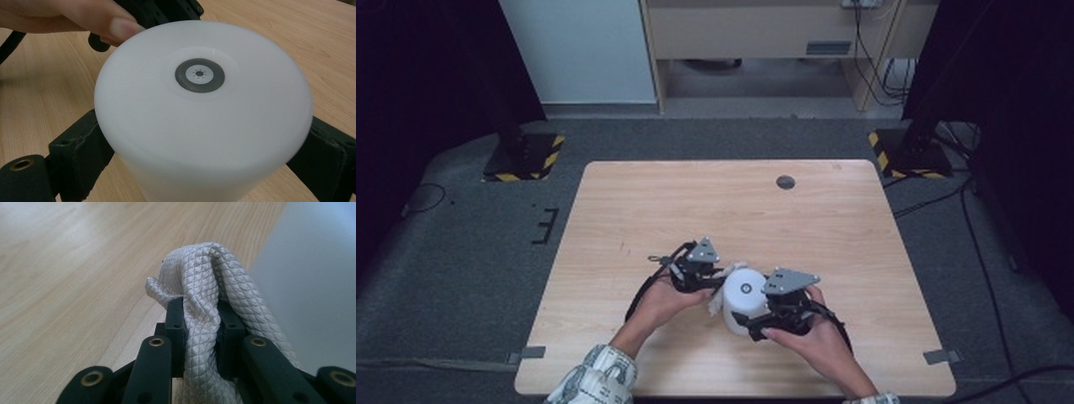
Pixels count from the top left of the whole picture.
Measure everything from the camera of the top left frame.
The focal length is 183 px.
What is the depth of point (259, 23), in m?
0.319
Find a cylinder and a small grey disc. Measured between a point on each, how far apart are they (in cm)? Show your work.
Cylinder: at (201, 126), depth ≈ 5.1 cm
Small grey disc: at (199, 75), depth ≈ 6.4 cm
Gap across the image ≈ 1.6 cm
Depth gap = 6.4 - 5.1 = 1.3 cm
Straight-line distance = sqrt(gap across the image^2 + depth gap^2) = sqrt(1.6^2 + 1.3^2) = 2.1 cm
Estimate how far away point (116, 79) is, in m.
0.065
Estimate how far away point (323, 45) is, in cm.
27.6
